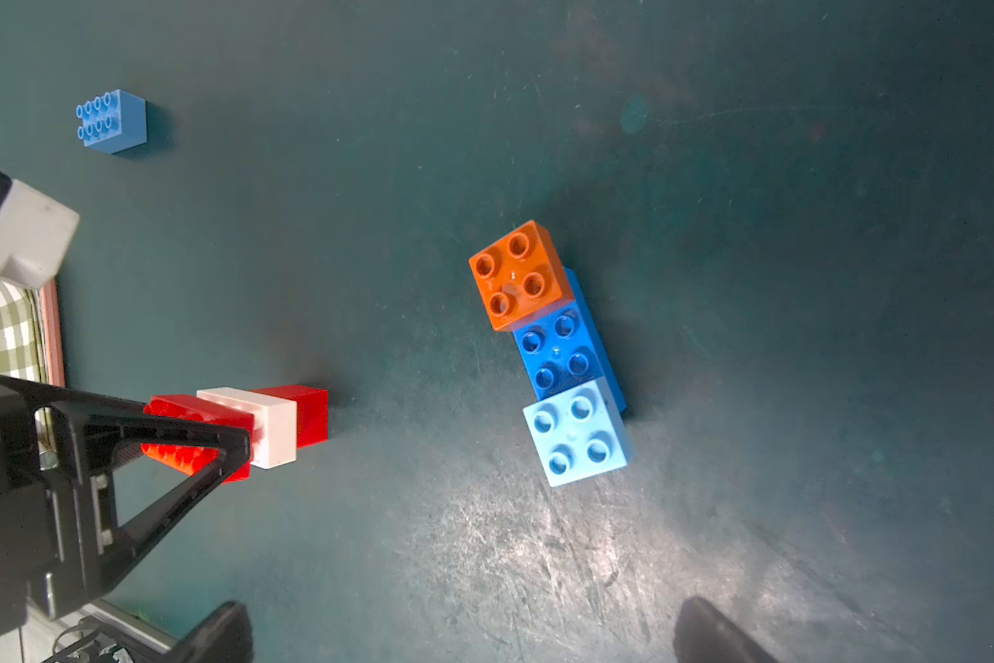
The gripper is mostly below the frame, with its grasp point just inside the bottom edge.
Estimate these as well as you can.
Q: After going 5.6 cm forward, am I still short of the long blue brick near (562, 349)?
A: yes
Q: i need the depth for the orange brick near (518, 271)
Measure in centimetres. Round it.
A: 18 cm
Q: Work out how much the end effector should move sideways and vertically to point at the orange brick near (518, 271). Measure in centimetres. Round it.
A: right: 3 cm, up: 5 cm
Q: Tell me if the tool tip is pointed at the long blue brick near (562, 349) with no more than 4 cm of miss.
A: no
